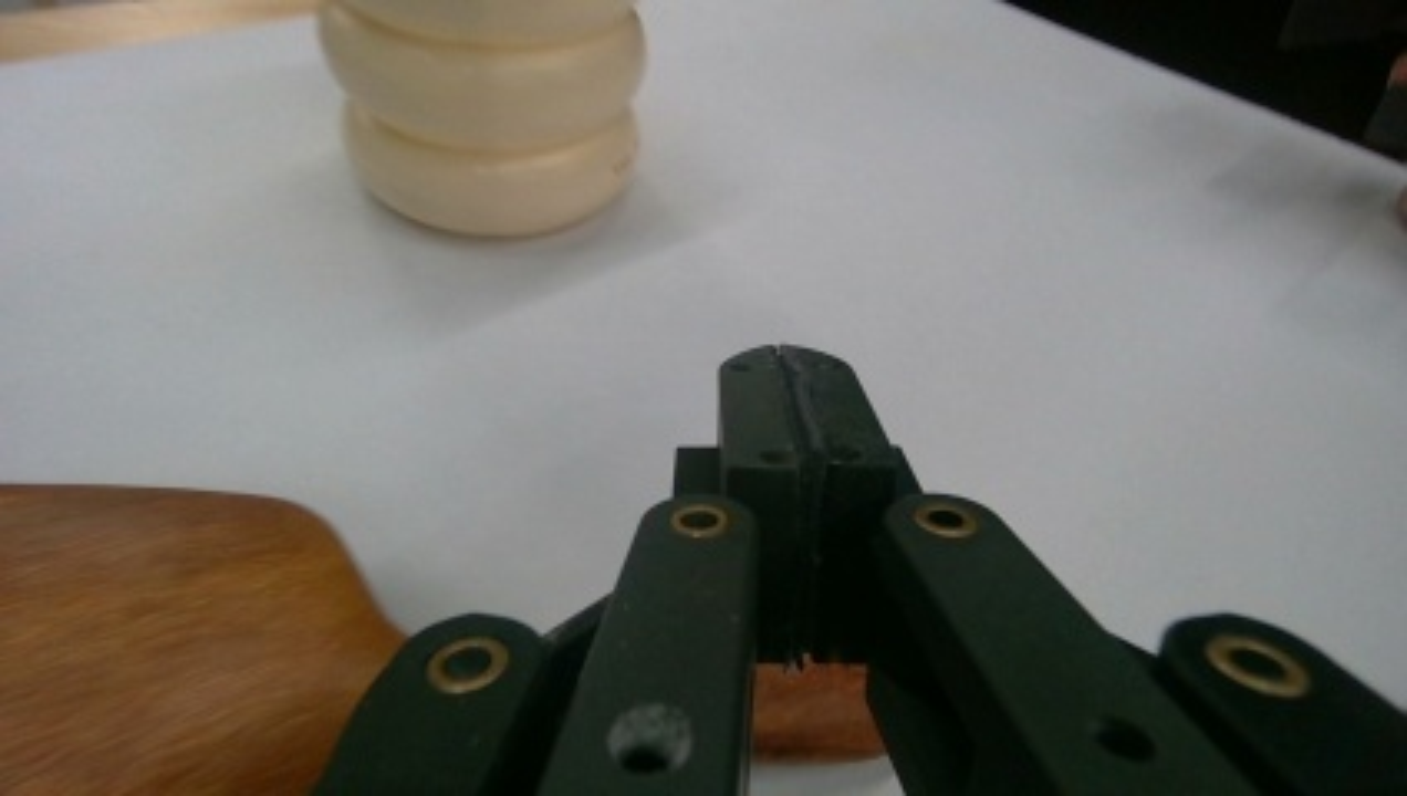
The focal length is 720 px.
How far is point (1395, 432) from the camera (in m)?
0.249
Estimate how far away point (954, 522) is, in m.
0.076
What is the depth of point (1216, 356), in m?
0.266
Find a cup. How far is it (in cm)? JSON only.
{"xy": [486, 114], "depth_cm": 21.4}
